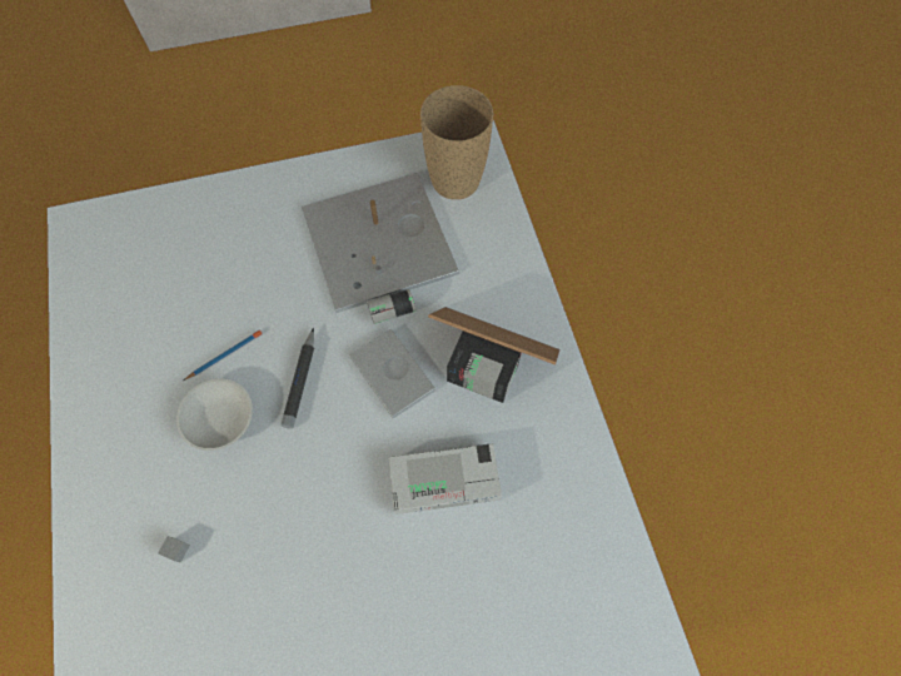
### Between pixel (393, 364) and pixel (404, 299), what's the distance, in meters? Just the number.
0.09

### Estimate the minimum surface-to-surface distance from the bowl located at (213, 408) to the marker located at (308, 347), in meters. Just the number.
0.04

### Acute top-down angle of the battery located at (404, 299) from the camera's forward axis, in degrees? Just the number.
70

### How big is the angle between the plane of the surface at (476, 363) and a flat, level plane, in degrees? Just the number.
0

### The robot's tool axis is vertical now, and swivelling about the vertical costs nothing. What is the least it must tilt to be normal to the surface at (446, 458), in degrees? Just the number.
0

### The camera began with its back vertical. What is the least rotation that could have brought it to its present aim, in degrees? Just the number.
66

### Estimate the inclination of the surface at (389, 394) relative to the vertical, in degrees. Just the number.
90

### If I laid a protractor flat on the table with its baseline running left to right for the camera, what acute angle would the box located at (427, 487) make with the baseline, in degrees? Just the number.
8

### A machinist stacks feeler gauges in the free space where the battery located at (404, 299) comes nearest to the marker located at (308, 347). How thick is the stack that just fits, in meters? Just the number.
0.08

